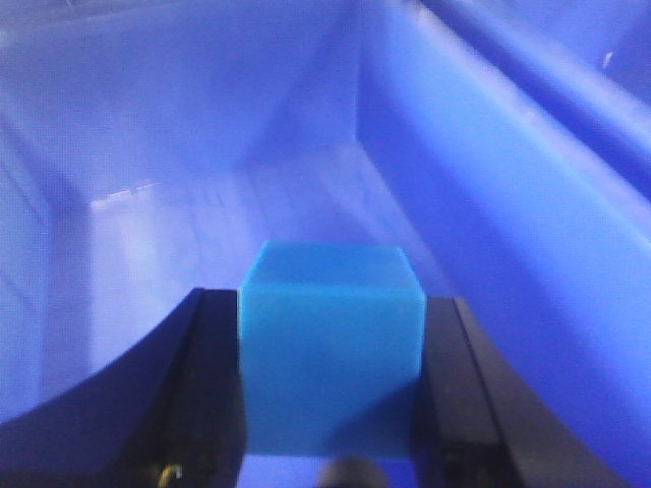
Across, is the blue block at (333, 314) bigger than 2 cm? yes
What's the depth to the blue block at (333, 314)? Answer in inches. about 3.5 in
